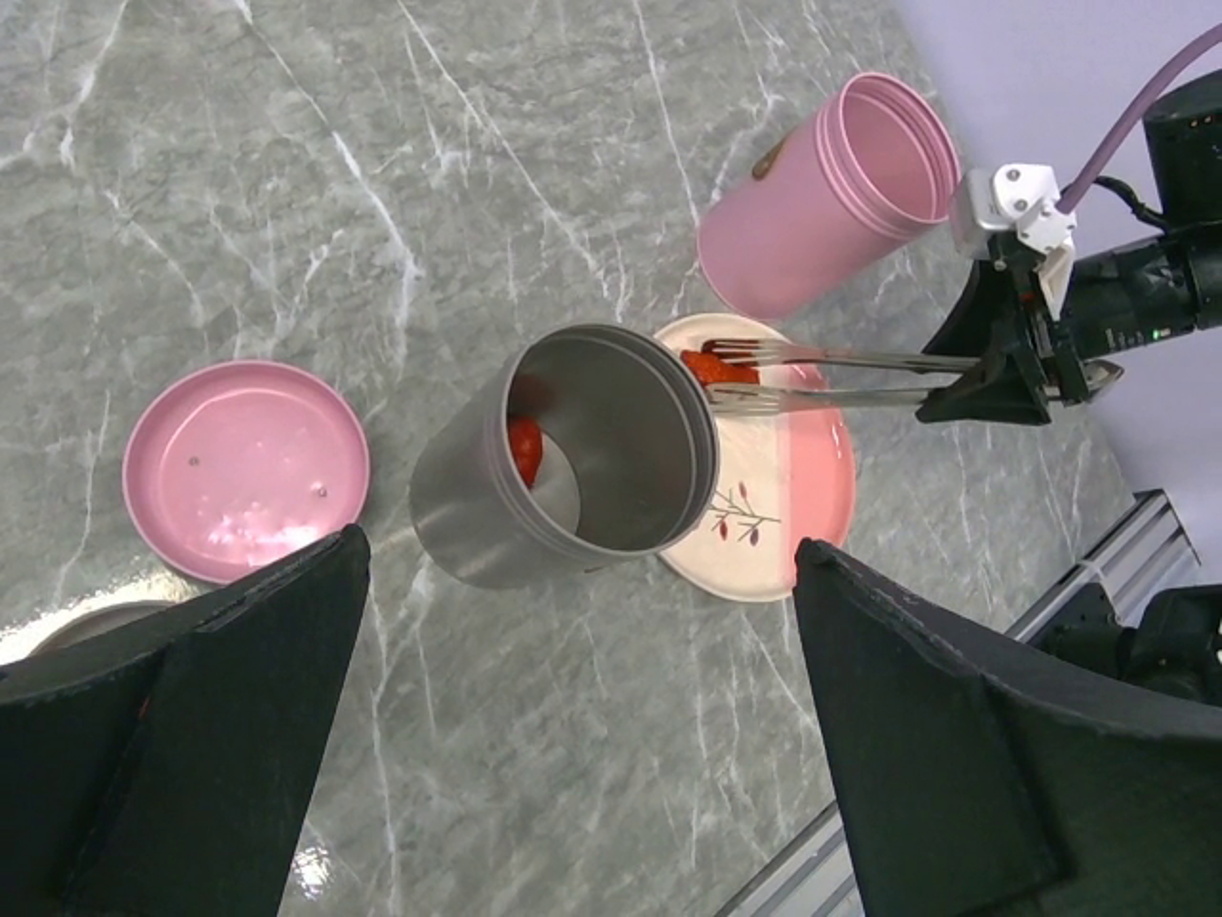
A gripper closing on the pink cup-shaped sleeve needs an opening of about 100mm.
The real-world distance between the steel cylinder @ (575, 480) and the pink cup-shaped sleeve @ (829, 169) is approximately 245mm.
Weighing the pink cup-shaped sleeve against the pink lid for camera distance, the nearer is the pink lid.
